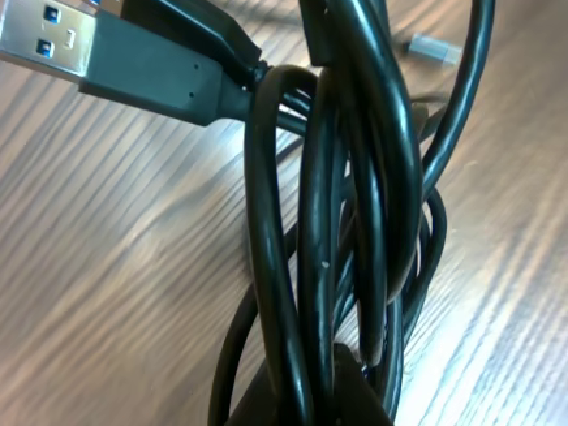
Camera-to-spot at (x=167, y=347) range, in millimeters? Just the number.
225
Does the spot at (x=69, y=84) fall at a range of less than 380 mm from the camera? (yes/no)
yes
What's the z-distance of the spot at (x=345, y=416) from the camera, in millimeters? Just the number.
63
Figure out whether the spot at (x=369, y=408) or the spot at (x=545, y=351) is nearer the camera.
spot at (x=369, y=408)
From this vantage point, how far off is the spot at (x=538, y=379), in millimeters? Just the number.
239
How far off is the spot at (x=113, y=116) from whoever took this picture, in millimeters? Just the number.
230
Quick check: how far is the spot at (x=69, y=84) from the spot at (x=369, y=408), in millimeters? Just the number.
228
